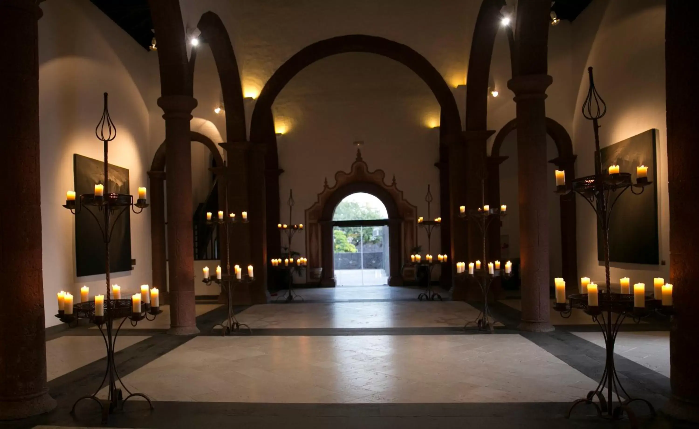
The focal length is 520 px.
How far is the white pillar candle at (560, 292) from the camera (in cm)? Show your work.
Opposite edges: (559, 277), (560, 303)
Real size ≈ 21.3 cm
Apparent size = √((560 − 559)² + (303 − 277)²) = 26 px
Distance = focal length × real size / apparent size = 520 × 21.3 / 26 = 426.0 cm
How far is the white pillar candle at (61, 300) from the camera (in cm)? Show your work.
Opposite edges: (61, 290), (59, 312)
Real size ≈ 18.8 cm
Apparent size = √((61 − 59)² + (312 − 290)²) = 22 px
Distance = focal length × real size / apparent size = 520 × 18.8 / 22 = 444.4 cm
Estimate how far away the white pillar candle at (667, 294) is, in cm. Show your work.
Opposite edges: (667, 283), (667, 306)
Real size ≈ 17.3 cm
Apparent size = 306 − 283 = 23 px
Distance = focal length × real size / apparent size = 520 × 17.3 / 23 = 391.1 cm
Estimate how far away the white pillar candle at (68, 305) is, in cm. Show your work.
Opposite edges: (68, 293), (68, 314)
Real size ≈ 18.8 cm
Apparent size = 314 − 293 = 21 px
Distance = focal length × real size / apparent size = 520 × 18.8 / 21 = 465.5 cm
